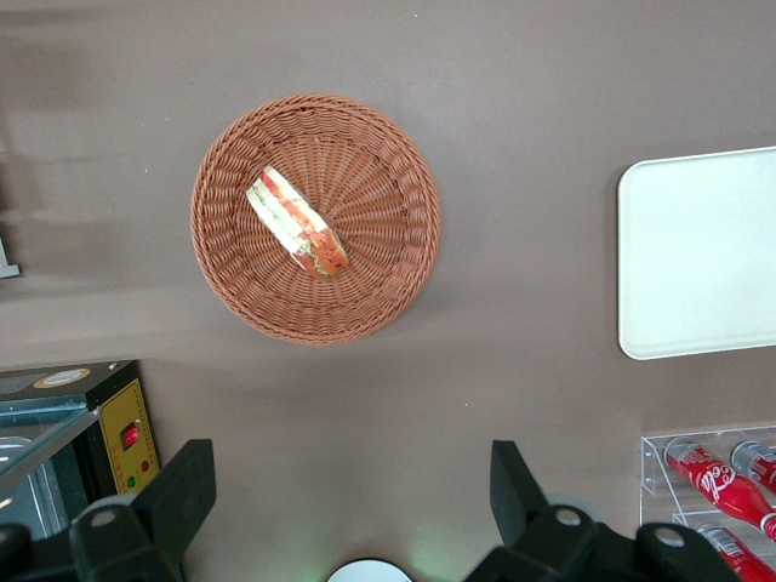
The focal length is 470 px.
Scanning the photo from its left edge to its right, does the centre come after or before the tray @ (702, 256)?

before

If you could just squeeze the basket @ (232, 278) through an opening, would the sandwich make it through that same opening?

yes

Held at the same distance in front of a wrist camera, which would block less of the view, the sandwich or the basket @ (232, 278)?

the sandwich

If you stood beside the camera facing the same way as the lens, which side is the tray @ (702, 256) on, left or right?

right

